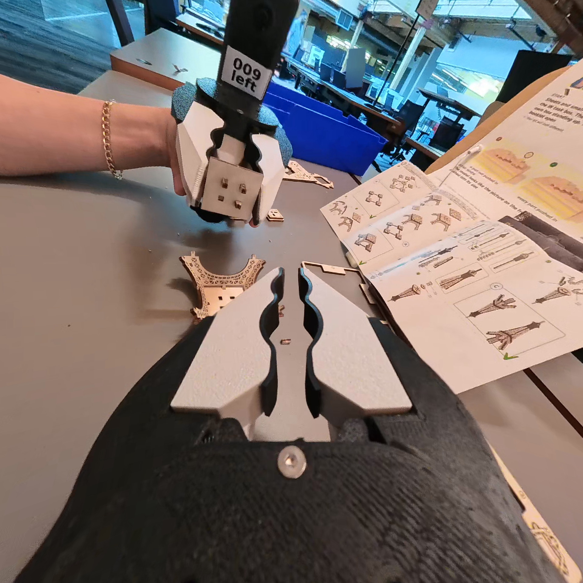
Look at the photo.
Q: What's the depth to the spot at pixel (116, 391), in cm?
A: Its depth is about 14.7 centimetres.
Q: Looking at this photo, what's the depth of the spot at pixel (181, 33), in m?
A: Estimated at 2.229 metres.
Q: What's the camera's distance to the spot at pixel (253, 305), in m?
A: It's about 0.100 metres away.
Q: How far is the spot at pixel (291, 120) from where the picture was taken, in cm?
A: The camera is 52.5 centimetres from the spot at pixel (291, 120).
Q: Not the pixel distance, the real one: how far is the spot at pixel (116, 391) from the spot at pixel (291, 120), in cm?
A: I'd say 58.0 centimetres.
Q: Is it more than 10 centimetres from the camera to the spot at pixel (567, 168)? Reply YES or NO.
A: YES
